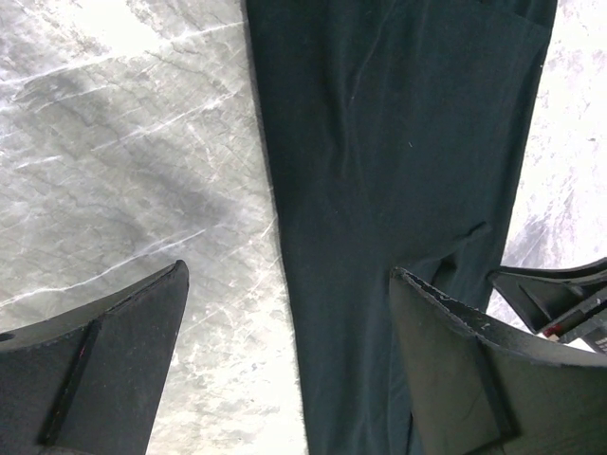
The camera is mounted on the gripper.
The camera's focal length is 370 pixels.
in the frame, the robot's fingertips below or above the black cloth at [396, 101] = Below.
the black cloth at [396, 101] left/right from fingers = Right: 74 mm.
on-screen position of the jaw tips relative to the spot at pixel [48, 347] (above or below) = Above.
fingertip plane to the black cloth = 166 mm.
